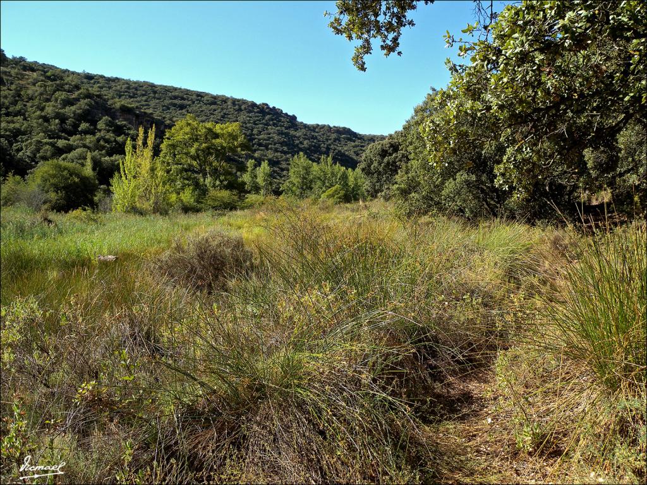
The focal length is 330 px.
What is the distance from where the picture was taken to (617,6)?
267 cm

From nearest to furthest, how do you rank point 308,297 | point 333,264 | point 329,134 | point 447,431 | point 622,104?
point 447,431 < point 308,297 < point 333,264 < point 622,104 < point 329,134

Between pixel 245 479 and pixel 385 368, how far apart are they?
106cm

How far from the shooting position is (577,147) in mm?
4340

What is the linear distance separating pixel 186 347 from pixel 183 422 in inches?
19.8

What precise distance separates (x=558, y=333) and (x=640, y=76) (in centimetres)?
278

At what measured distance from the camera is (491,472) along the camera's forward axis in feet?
5.09

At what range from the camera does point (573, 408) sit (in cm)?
170

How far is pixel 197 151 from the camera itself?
29.3 metres

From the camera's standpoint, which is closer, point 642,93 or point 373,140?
point 642,93

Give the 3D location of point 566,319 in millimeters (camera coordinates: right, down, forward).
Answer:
(1450, 458, 1993)

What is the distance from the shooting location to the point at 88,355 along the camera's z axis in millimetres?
2133

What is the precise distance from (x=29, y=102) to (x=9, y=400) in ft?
133

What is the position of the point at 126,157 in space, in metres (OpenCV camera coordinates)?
(-12.40, -5.36, 21.05)

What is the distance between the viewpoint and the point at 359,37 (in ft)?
16.7

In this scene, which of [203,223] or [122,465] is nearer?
[122,465]

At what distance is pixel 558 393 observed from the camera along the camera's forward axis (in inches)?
69.8

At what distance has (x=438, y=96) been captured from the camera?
4113mm

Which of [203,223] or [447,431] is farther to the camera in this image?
[203,223]

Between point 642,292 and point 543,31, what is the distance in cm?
235

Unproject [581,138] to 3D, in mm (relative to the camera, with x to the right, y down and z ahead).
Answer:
(3381, -1362, 4375)

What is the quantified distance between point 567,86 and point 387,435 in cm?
398

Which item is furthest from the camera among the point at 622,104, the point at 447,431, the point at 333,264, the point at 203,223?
the point at 203,223
